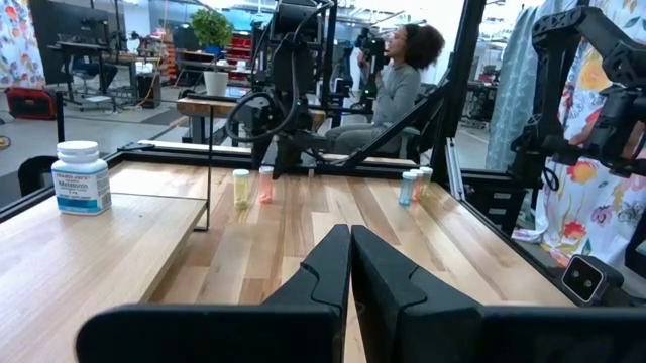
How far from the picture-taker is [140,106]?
4.402 metres

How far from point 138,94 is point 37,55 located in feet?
3.394

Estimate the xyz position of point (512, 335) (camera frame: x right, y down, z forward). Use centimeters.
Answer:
(2.0, 1.6, 3.5)

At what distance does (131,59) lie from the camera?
408.2 centimetres

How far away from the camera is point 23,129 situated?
3.437 meters

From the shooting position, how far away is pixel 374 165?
81.2cm

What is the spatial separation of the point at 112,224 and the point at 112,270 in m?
0.096

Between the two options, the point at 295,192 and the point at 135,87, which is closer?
the point at 295,192

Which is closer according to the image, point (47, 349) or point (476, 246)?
point (47, 349)

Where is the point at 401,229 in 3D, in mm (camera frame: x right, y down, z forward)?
(129, 77, 555)

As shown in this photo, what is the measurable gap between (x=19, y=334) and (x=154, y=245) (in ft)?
0.427

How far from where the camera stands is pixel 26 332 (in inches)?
9.92

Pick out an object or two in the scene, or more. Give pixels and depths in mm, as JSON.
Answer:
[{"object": "white bottle", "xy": [82, 176], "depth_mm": 380}, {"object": "shelf", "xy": [151, 197], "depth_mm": 469}]

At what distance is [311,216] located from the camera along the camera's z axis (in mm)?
569

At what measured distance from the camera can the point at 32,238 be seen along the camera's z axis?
0.355 meters

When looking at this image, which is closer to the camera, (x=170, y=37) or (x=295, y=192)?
(x=295, y=192)

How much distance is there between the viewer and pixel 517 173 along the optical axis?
31.93 inches

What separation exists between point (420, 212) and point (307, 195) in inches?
8.76
